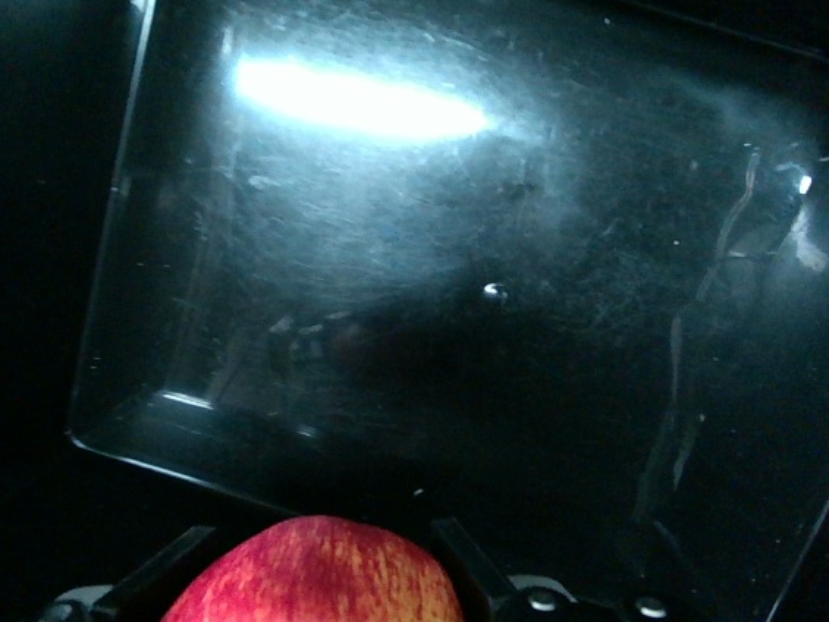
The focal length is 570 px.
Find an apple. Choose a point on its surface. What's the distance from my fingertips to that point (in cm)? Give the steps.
Where the fingertips would meet: at (328, 538), depth ~ 16.4 cm
Apple: at (322, 591), depth ~ 9.7 cm
Forward = object depth - fingertip depth = 9.7 - 16.4 = -6.7 cm
Right of the fingertips ~ 0.3 cm
Down from the fingertips ~ -1.6 cm
Straight-line distance = sqrt(forward**2 + right**2 + down**2) = sqrt((-6.7)**2 + 0.3**2 + (-1.6)**2) = 6.9 cm
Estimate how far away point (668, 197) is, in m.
0.200
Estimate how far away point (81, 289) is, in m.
0.217
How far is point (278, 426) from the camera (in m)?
0.225
